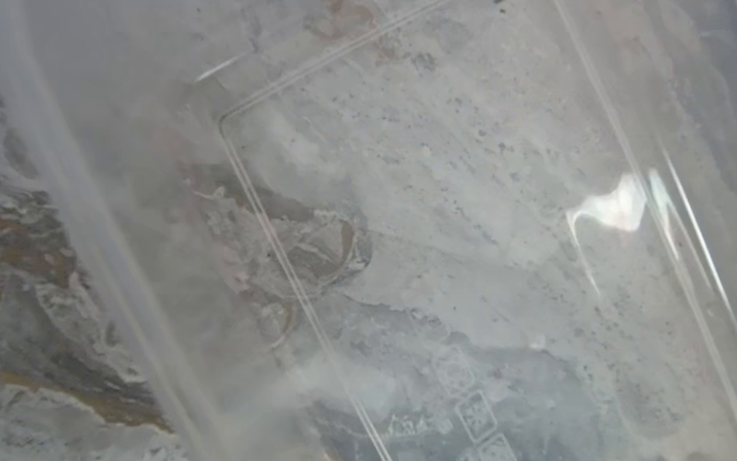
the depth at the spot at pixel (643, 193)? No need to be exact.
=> ~18 centimeters
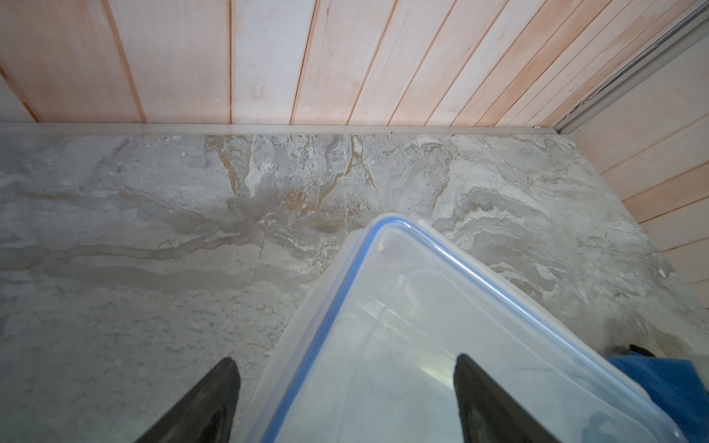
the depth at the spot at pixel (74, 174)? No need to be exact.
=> ~16 centimeters
